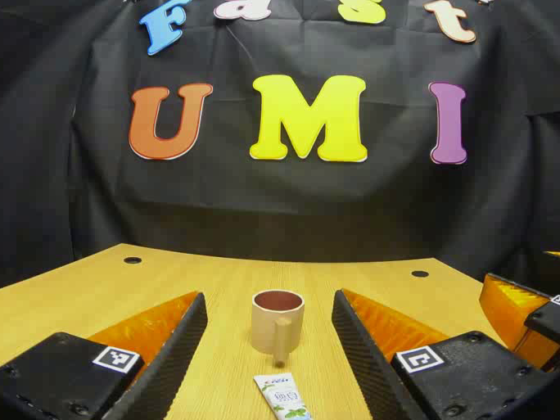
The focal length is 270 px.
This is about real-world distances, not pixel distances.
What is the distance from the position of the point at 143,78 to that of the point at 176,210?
54.0 cm

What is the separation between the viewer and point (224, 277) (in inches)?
23.69

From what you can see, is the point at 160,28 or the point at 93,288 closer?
the point at 93,288

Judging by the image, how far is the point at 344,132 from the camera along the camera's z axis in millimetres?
690

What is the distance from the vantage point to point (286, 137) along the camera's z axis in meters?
0.707

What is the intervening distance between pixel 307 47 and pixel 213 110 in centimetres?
37.9

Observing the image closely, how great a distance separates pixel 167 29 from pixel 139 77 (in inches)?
10.03

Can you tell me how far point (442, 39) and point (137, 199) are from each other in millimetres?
1290

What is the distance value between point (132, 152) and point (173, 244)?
1.171 feet

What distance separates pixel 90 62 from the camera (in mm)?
656

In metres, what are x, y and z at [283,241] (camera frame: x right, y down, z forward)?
(0.011, 0.104, 0.745)

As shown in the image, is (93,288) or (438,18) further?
(438,18)

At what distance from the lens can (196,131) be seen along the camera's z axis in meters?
0.720

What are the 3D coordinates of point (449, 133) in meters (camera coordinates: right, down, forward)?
(0.533, -0.258, 0.664)

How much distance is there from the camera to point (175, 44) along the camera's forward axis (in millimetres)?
698

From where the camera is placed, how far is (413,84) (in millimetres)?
673

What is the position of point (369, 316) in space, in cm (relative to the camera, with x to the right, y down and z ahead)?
(4.5, 6.1, 11.6)

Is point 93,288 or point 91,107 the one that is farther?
point 91,107

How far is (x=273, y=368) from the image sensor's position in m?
0.297

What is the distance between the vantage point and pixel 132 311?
385 millimetres

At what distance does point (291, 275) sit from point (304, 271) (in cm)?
4.7
